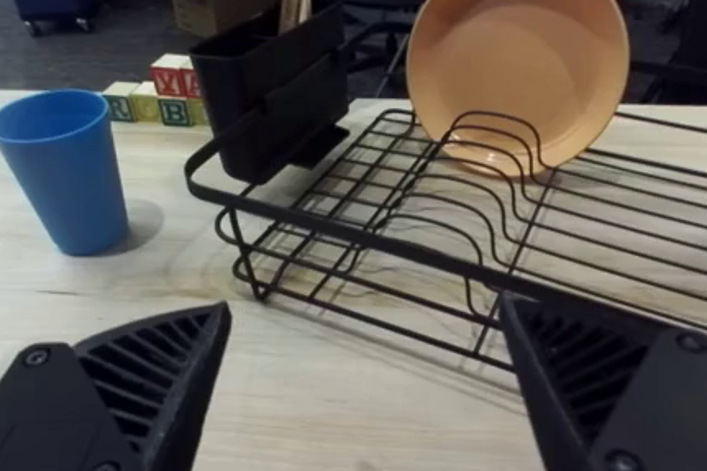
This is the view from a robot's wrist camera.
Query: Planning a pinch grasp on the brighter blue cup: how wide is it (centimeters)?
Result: 6.7
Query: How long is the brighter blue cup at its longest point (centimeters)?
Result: 12.1
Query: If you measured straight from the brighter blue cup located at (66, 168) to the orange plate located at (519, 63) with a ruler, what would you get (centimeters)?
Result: 35.7
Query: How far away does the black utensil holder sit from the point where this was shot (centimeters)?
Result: 42.1
